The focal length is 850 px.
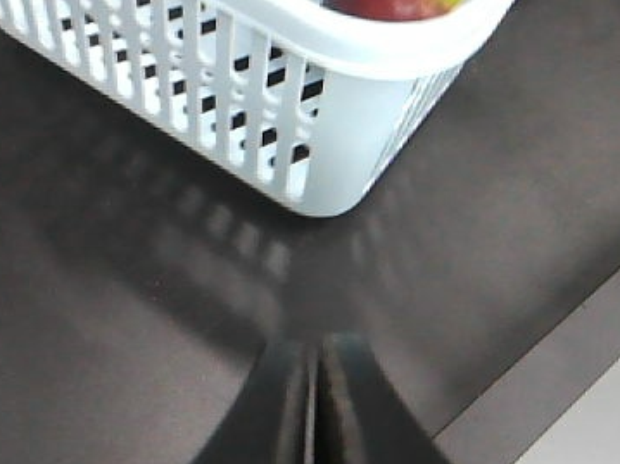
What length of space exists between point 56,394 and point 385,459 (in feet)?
0.968

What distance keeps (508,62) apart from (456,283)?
6.17 inches

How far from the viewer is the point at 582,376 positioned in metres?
0.324

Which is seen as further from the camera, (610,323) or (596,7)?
(596,7)

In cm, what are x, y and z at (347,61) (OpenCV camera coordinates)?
(1.3, -5.7, 28.2)

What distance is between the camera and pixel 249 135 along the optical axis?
376 millimetres

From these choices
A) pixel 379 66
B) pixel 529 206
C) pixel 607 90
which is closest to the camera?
pixel 379 66

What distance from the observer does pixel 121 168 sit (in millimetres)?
416

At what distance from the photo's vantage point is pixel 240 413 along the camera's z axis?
0.308 feet

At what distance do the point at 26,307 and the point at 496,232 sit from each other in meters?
0.228

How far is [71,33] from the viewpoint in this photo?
41.0 cm

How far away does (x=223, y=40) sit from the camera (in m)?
0.324

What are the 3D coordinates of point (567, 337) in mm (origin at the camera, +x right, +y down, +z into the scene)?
(100, 41, 331)

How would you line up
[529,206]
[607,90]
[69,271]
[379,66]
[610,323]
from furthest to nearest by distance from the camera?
[607,90] → [529,206] → [69,271] → [610,323] → [379,66]

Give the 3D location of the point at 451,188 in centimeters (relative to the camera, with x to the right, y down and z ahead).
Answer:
(7.5, -2.2, 44.2)

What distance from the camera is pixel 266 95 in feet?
1.137

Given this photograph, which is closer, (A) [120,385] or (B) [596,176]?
(A) [120,385]

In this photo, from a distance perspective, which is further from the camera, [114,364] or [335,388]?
[114,364]

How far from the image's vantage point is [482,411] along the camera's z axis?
12.19 inches

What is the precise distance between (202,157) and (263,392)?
337 millimetres

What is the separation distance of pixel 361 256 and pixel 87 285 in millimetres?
129

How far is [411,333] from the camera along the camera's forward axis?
0.395 metres

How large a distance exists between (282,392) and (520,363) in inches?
9.49
